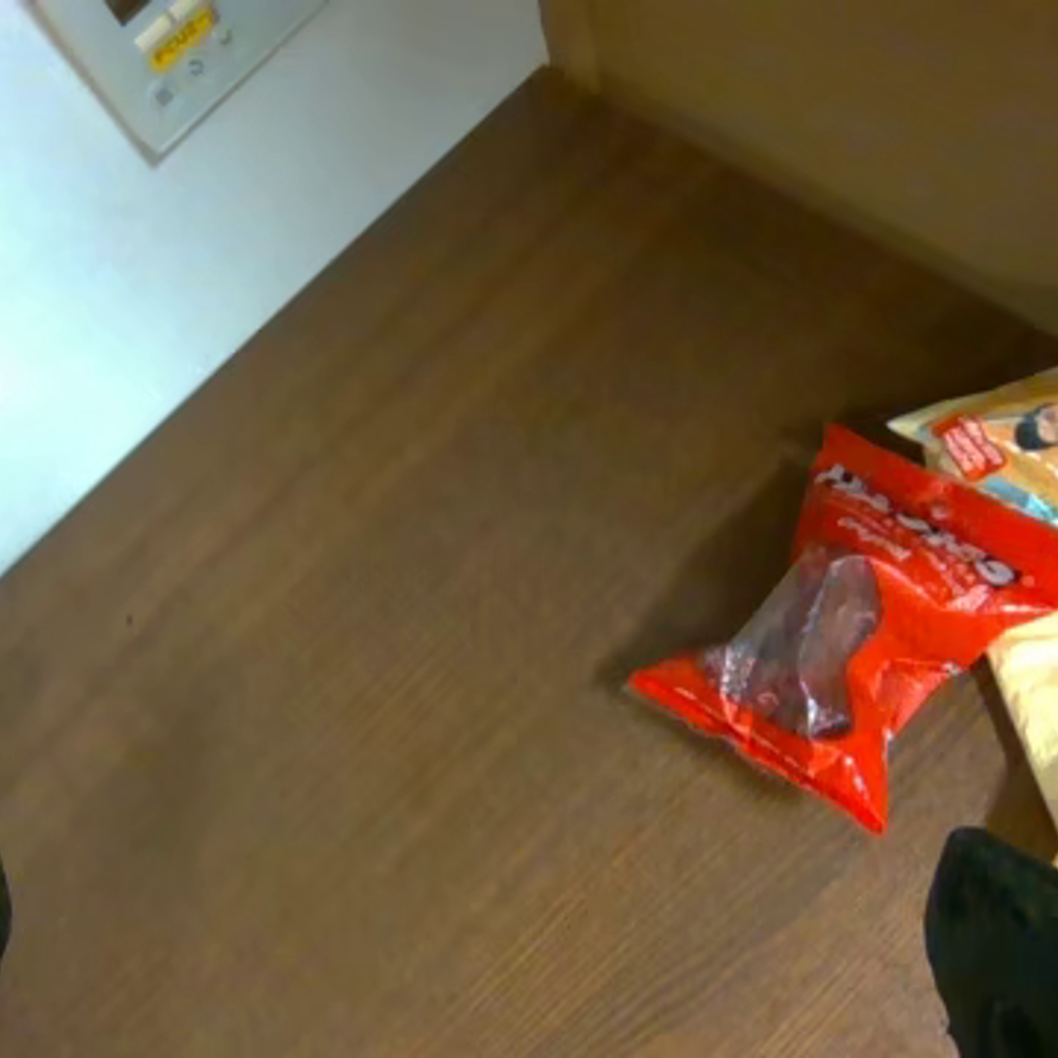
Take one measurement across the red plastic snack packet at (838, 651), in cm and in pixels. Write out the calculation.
True size ≈ 13.5 cm
Edge pixels: (752, 761), (969, 486)
Apparent size = √((969 − 752)² + (761 − 486)²) = 350 px
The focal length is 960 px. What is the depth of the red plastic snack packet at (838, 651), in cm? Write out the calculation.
Distance = focal length × true size ÷ apparent size = 960 × 13.5 ÷ 350 = 37.0 cm
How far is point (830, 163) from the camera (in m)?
0.474
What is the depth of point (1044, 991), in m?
0.077
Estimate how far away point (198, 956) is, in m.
0.430
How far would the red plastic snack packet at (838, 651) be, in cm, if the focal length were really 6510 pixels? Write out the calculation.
Distance = focal length × true size ÷ apparent size = 6510 × 13.5 ÷ 350 = 251.1 cm
